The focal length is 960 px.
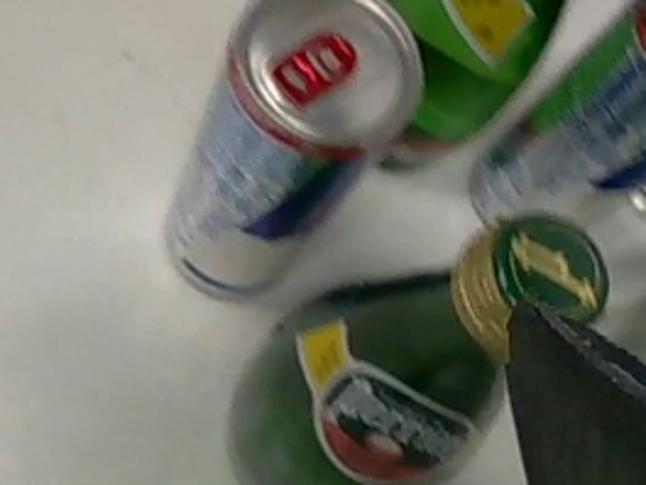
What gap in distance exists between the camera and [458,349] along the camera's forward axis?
21.1 cm

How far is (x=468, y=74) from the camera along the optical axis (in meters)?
0.325

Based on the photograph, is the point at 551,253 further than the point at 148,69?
No

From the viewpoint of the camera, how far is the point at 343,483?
25.7cm

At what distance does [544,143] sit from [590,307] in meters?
0.180

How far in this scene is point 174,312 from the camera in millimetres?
354

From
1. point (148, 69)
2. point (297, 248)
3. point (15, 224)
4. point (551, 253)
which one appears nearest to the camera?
point (551, 253)

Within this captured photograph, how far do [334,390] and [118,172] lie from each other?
16.4cm

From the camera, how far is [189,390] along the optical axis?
345 millimetres

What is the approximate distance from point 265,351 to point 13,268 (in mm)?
115

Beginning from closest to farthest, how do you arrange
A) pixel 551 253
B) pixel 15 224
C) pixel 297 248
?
pixel 551 253, pixel 297 248, pixel 15 224

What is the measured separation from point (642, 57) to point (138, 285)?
190 mm

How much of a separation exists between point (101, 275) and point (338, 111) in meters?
0.141

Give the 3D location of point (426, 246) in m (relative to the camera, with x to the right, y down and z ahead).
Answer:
(0.042, 0.001, 0.394)

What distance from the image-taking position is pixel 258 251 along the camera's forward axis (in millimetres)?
317

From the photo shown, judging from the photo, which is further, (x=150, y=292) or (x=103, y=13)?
(x=103, y=13)

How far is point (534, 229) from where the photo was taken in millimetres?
187

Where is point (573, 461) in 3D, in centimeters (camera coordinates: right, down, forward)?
(3.1, 2.7, 12.1)

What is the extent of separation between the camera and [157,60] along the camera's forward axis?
0.389 m

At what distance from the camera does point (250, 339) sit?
14.12 inches

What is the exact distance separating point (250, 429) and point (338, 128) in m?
0.099

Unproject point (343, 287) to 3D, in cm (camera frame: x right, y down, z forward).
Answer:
(0.5, 1.2, 25.6)

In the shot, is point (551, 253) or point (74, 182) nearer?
point (551, 253)
